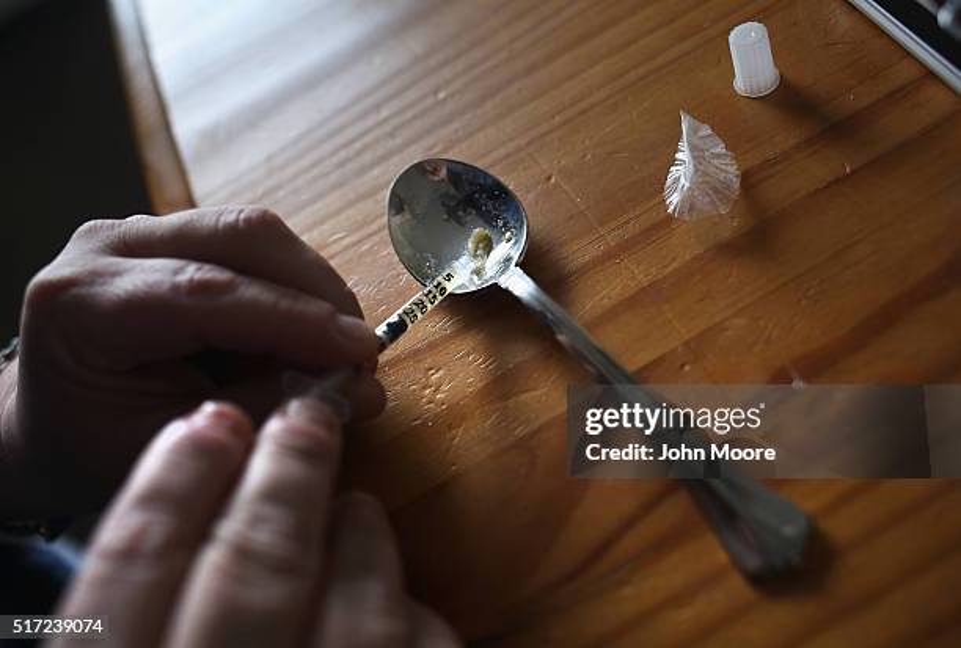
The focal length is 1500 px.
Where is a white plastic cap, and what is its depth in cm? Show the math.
Pixel: (752, 60)
Edges: (746, 22), (760, 96)
Size in the image = sqrt((760 - 746)^2 + (96 - 22)^2) = 75 px
Actual size: about 2.2 cm
Depth = focal length * actual size / size in the image = 1500 * 2.2 / 75 = 44.0 cm
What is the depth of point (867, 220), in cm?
40.7
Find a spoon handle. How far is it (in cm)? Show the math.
Pixel: (721, 496)
Edges: (511, 270), (796, 565)
Size in the image = sqrt((796 - 511)^2 + (565 - 270)^2) = 410 px
Actual size: about 10.1 cm
Depth = focal length * actual size / size in the image = 1500 * 10.1 / 410 = 37.0 cm
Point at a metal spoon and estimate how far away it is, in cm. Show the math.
Pixel: (495, 209)
Edges: (401, 174), (796, 564)
Size in the image = sqrt((796 - 401)^2 + (564 - 174)^2) = 555 px
Actual size: about 16.1 cm
Depth = focal length * actual size / size in the image = 1500 * 16.1 / 555 = 43.5 cm
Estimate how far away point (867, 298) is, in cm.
39.5
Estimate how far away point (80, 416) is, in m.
0.40
